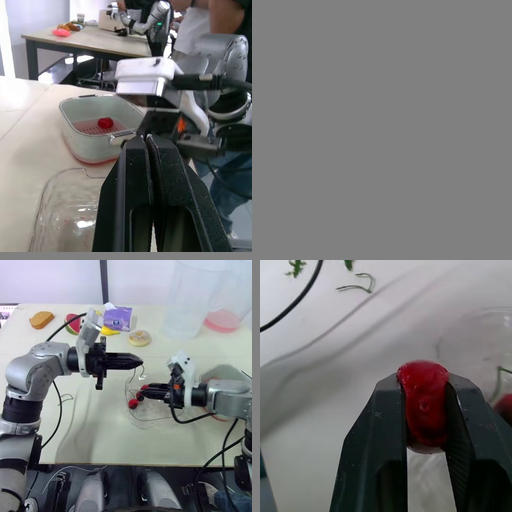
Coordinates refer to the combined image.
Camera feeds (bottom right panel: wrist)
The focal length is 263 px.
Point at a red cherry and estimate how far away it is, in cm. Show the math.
Position in the image: (423, 403)
Edge pixels: (423, 360), (423, 444)
Apparent size = 444 - 360 = 84 px
Physical size ≈ 2.6 cm
Depth = focal length * physical size / apparent size = 263 * 2.6 / 84 = 8.1 cm
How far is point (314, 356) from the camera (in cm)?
30.3
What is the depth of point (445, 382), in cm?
8.1
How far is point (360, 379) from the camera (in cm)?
26.3
